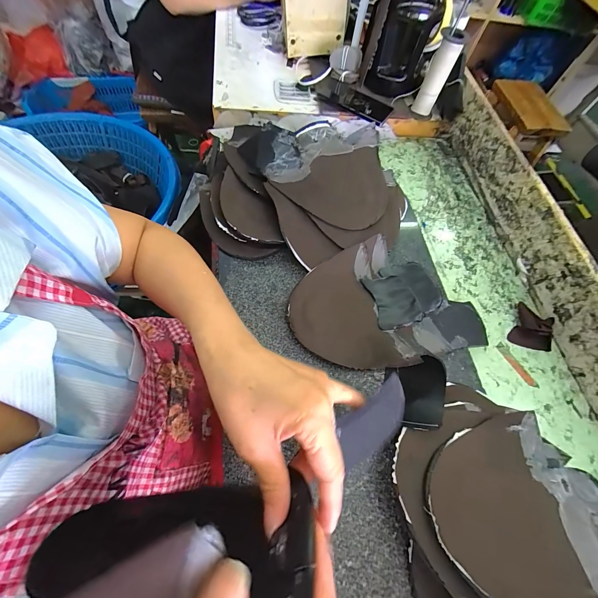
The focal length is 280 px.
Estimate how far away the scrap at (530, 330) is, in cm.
44.0
